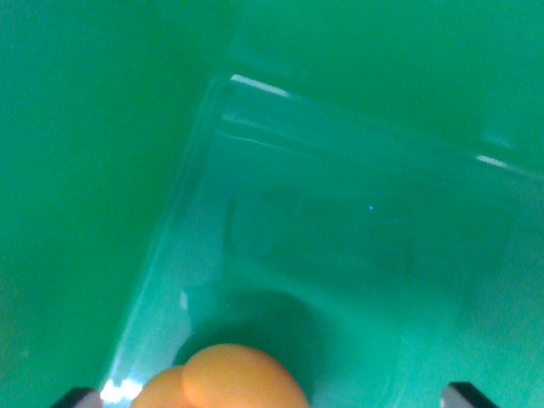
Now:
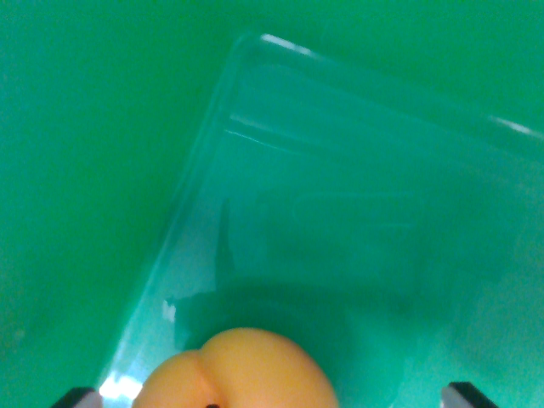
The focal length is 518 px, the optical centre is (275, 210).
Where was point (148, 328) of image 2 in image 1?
[139, 344]
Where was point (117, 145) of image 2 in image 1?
[103, 187]
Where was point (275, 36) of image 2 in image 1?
[247, 76]
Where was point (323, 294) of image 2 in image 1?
[297, 308]
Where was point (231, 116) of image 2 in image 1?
[208, 149]
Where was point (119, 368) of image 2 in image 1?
[114, 381]
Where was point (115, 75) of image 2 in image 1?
[97, 129]
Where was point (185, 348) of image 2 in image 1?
[174, 361]
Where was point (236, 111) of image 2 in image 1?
[212, 144]
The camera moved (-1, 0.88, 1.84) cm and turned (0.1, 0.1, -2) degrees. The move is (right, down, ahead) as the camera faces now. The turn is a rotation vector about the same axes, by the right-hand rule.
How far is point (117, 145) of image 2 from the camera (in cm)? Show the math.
In image 1: (103, 187)
Lens distortion: small
With the camera's turn undone = (103, 187) rotated by (-0.1, -0.1, 2) degrees = (103, 182)
Parallax in y = 182 − 145 = 37 px
Pixels from centre = 182 − 210 = -28 px
Depth = (focal length × move down − pixels from centre × move ahead) ÷ parallax = (518 × 0.88 − (-28) × 1.84) ÷ 37 = (455.84 − (-51.52)) ÷ 37 = 507.36 ÷ 37 = 13.7 cm
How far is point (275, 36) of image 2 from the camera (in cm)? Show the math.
In image 1: (247, 76)
Lens distortion: small
With the camera's turn undone = (247, 76) rotated by (-0.1, -0.1, 2) degrees = (251, 76)
Parallax in y = 76 − 36 = 40 px
Pixels from centre = 76 − 210 = -134 px
Depth = (focal length × move down − pixels from centre × move ahead) ÷ parallax = (518 × 0.88 − (-134) × 1.84) ÷ 40 = (455.84 − (-246.56)) ÷ 40 = 702.4 ÷ 40 = 17.6 cm
